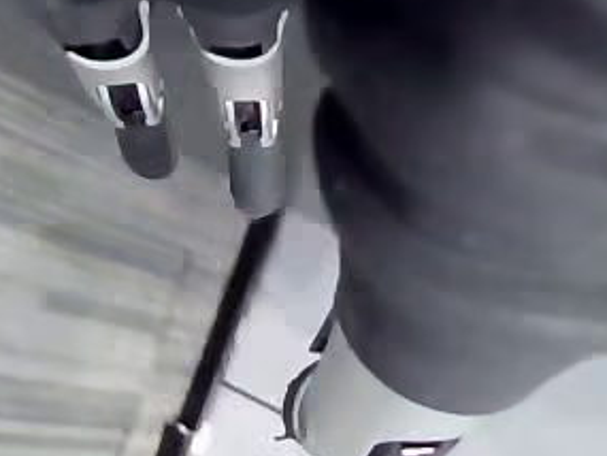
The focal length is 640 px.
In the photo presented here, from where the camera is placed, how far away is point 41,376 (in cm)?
67.6

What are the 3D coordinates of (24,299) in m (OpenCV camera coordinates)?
(-0.275, 0.073, 0.653)

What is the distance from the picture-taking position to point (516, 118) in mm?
94

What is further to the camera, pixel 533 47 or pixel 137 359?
pixel 137 359

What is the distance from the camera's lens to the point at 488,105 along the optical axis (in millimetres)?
94

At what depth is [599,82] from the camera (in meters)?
0.089

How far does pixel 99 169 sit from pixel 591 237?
2.081 ft

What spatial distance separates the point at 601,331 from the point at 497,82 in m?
0.069

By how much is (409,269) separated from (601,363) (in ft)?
1.529

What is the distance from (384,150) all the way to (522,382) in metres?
0.080

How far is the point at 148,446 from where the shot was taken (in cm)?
78.4

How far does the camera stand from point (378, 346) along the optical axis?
0.508ft

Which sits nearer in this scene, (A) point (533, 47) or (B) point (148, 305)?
(A) point (533, 47)

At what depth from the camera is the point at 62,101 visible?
0.649 meters

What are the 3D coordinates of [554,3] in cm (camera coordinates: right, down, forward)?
(3.3, -2.9, 8.5)

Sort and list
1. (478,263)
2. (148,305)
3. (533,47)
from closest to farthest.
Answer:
(533,47), (478,263), (148,305)

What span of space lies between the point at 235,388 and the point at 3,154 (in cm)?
37.2

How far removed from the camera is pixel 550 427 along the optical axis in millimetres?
529

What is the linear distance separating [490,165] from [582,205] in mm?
18

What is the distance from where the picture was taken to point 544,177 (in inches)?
3.95

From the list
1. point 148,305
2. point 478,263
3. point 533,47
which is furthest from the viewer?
point 148,305

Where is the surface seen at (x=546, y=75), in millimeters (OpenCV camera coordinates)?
(34, -21, 90)
